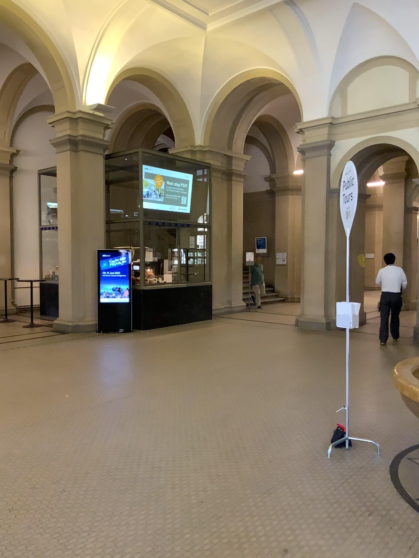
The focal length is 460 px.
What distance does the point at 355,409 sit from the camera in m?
4.90

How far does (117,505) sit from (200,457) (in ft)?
2.90

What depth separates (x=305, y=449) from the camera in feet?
12.8

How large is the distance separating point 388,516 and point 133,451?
2.01m

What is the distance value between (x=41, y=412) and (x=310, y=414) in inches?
108

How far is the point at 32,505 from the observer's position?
3.04 m

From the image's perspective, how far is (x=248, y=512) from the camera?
9.77 ft

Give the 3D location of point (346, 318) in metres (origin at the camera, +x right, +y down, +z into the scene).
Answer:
(1.17, 0.38, 3.92)

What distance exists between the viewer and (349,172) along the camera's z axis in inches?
156

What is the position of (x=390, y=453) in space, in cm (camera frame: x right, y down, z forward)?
(151, 150, 386)

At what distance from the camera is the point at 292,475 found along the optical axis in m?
3.46

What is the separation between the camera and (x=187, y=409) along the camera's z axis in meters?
4.89

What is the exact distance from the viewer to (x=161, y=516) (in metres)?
2.93

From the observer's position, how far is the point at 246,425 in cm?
447

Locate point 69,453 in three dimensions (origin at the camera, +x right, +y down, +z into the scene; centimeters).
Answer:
(-114, 149, 383)
